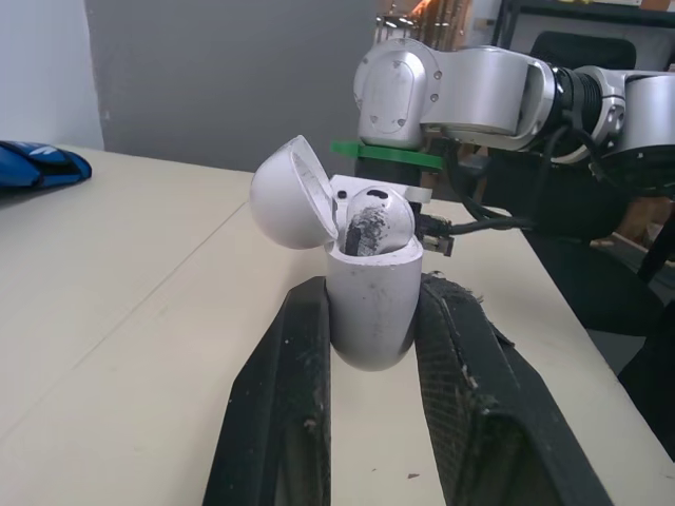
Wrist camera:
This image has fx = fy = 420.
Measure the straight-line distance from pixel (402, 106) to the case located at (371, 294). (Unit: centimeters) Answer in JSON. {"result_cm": 20.0}
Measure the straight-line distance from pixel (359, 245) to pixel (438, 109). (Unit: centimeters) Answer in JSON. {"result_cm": 19.5}
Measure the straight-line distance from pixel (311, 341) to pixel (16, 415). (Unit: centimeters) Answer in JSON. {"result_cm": 23.6}
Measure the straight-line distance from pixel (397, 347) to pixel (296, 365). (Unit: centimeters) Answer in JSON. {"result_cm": 2.7}
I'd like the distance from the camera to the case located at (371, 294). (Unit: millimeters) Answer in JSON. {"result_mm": 77}
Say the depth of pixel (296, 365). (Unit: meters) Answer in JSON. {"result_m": 0.065}
